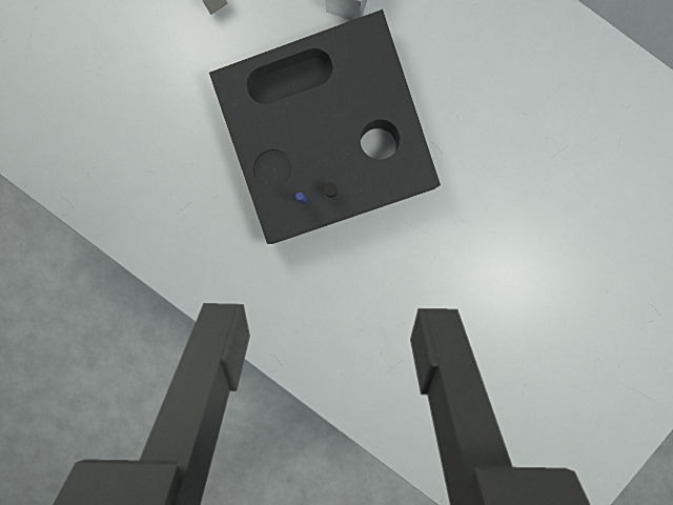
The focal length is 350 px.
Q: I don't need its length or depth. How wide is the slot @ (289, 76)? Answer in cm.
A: About 4 centimetres.
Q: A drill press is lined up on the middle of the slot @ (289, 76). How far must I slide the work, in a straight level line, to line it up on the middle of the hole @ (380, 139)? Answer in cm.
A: About 13 centimetres.
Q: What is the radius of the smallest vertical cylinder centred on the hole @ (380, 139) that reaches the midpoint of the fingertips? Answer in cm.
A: About 15 centimetres.
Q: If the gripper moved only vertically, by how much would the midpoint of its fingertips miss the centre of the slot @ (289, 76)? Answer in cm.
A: About 23 centimetres.
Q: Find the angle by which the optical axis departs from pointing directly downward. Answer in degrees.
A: About 3°.
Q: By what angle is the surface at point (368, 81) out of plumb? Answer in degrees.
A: About 90°.
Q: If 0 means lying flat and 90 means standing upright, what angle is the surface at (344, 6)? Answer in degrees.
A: About 90°.
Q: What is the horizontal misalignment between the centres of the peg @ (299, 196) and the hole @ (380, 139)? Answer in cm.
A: About 11 centimetres.
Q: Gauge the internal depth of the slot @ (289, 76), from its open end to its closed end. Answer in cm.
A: About 2 centimetres.
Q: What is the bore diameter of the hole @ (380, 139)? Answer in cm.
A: About 5 centimetres.
